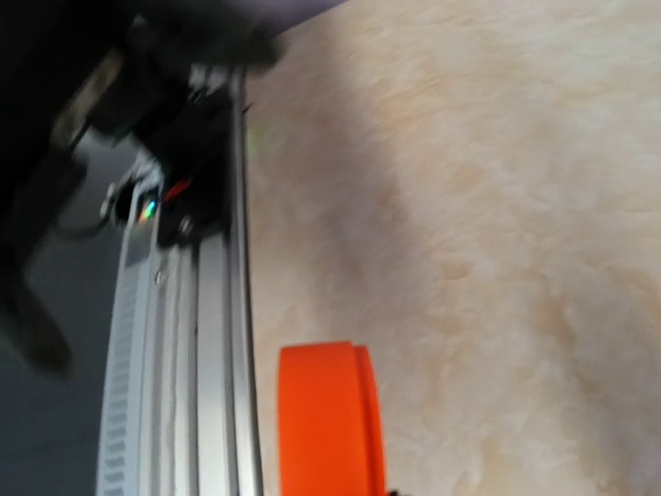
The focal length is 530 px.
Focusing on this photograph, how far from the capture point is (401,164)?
14.97 inches

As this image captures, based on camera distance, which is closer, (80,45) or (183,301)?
(80,45)

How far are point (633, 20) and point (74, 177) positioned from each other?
1.352ft

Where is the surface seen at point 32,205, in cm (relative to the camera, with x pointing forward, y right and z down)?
(17.3, -10.4, -1.5)

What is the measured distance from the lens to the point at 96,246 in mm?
492

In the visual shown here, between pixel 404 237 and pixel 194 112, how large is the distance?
0.735 feet

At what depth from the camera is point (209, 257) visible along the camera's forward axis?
0.412m

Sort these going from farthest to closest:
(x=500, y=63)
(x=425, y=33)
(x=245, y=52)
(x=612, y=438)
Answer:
(x=425, y=33)
(x=500, y=63)
(x=612, y=438)
(x=245, y=52)

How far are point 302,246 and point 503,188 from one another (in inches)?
5.71

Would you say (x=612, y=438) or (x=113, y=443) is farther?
(x=113, y=443)

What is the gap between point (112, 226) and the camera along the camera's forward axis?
0.499 metres

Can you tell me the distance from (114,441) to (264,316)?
0.143 metres

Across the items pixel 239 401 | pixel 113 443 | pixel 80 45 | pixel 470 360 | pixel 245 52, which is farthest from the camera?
pixel 113 443

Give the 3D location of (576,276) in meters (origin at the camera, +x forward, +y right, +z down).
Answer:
(0.276, 0.139, 0.016)

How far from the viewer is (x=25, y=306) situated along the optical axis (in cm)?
15.0

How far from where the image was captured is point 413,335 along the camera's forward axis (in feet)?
0.985

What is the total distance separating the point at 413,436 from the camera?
10.52 inches

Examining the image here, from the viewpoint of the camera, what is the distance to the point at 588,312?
10.31 inches

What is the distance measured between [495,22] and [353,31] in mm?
149

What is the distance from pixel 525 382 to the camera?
0.257 m

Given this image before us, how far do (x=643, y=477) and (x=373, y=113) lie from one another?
12.83 inches

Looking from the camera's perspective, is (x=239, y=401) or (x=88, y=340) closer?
(x=239, y=401)

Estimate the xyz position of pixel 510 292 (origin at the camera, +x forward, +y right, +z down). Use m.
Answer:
(0.288, 0.105, 0.025)
